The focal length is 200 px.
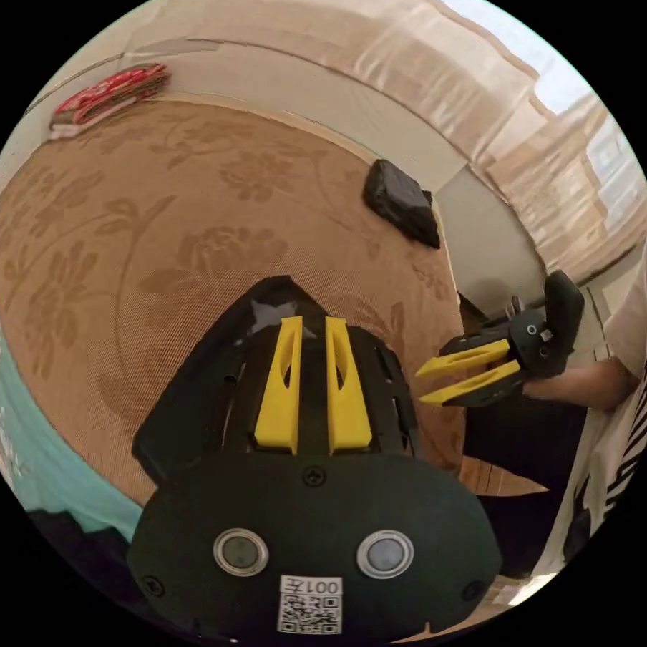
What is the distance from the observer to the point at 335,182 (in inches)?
14.73

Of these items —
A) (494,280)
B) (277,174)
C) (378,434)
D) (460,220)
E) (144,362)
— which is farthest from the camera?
(494,280)

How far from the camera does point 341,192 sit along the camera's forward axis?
1.212ft

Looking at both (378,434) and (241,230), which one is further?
(241,230)

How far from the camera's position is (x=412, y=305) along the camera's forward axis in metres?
0.34

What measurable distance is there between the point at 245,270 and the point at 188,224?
0.11m

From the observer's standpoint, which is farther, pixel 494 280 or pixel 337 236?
pixel 494 280

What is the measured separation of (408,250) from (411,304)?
13.7 centimetres

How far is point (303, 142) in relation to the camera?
40.2cm

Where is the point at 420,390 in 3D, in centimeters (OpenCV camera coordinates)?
(14.7, 10.1, 27.6)

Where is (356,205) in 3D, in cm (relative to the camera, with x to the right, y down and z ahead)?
(7.0, -24.1, 37.2)

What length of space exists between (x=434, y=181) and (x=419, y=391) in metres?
0.76

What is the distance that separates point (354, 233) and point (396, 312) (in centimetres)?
15.6

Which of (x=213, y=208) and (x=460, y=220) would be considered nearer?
(x=213, y=208)

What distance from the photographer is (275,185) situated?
30.2 cm

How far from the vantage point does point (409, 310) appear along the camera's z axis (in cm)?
32.8

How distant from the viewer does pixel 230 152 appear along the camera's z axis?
0.29 metres

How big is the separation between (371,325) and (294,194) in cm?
26.0

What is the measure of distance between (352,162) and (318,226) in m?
0.33

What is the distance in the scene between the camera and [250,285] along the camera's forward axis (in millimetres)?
225

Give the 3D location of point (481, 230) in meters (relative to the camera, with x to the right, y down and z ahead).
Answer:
(0.814, -0.473, 0.790)

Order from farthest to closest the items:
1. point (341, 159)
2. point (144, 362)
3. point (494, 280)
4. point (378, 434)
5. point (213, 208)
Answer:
point (494, 280) > point (341, 159) > point (213, 208) > point (144, 362) > point (378, 434)

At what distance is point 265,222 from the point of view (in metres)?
0.27
